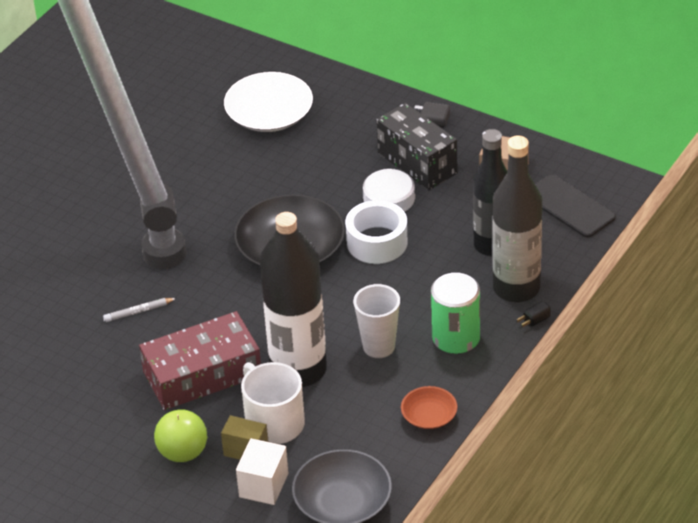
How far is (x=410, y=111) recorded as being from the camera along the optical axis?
3.801 metres

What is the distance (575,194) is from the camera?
3734 millimetres

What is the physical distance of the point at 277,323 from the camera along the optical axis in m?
3.368

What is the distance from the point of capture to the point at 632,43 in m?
5.211

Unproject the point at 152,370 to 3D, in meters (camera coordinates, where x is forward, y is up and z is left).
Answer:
(3.419, -0.166, 0.298)

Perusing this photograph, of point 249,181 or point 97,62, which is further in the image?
point 249,181

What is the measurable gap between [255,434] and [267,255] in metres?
0.264

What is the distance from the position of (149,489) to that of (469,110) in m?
0.983

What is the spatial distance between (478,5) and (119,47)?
1.462m

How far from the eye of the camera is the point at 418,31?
17.312 ft

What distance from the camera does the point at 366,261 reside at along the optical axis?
143.64 inches

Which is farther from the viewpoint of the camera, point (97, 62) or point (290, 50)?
point (290, 50)

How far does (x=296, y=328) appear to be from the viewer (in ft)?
11.043

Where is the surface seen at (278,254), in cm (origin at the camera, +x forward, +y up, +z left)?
(328.8, 1.0, 10.2)

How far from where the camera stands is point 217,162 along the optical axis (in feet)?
12.614

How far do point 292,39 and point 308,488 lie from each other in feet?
7.087

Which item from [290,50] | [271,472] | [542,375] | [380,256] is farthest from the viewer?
[290,50]
